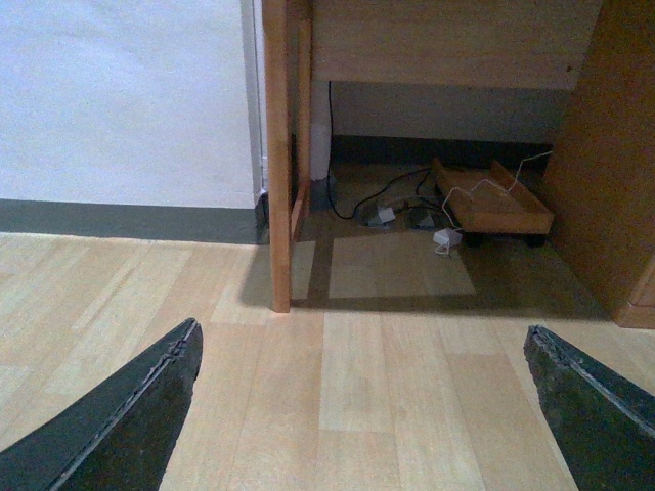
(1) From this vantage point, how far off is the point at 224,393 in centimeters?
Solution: 69.4 cm.
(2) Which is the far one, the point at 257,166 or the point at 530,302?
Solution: The point at 257,166.
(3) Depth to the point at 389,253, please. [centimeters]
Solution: 108.9 cm.
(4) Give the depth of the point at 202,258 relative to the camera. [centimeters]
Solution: 105.5 cm.
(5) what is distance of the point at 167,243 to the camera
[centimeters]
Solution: 111.4 cm.
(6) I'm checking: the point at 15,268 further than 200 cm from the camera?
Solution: No.
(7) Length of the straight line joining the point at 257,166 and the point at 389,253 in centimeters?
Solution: 42.9 cm.
